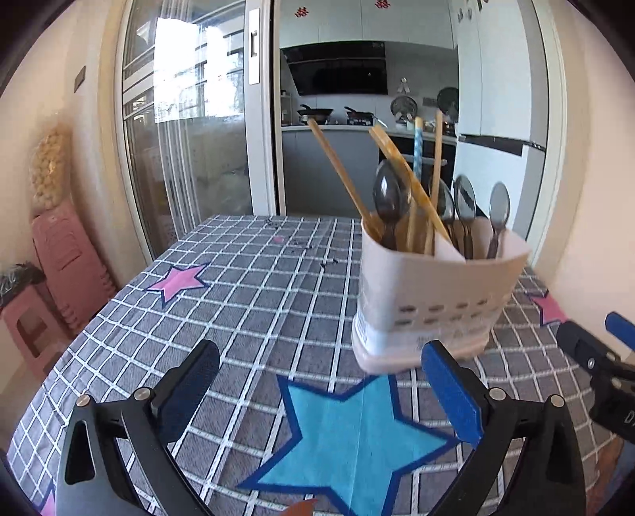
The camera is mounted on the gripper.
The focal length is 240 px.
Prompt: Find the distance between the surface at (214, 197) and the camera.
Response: Looks like 69.4 centimetres.

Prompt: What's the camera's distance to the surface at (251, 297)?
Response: Roughly 31.9 centimetres.

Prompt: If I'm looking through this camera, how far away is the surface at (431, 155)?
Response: Its depth is about 155.7 centimetres.

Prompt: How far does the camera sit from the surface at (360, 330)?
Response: 22.4 centimetres or so.

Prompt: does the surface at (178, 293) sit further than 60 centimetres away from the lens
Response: No.

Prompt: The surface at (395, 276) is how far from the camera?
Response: Depth: 15.7 centimetres.

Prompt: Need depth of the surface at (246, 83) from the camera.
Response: It's about 42.7 centimetres away.

